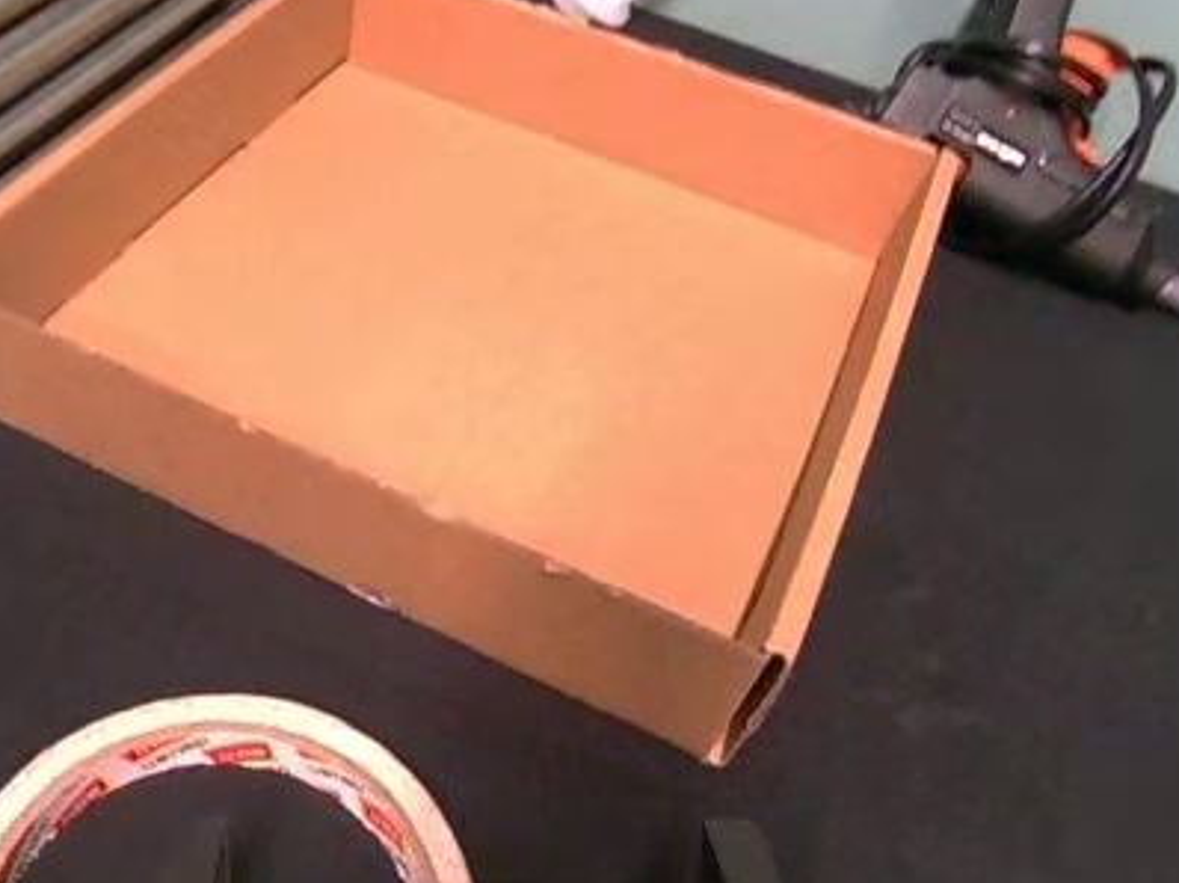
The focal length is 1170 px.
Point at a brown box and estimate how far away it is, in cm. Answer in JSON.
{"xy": [493, 309], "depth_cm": 31.9}
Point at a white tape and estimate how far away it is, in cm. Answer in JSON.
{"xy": [256, 733], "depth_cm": 22.1}
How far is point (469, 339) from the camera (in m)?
0.310
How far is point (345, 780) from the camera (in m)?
0.220
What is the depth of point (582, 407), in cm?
29.8
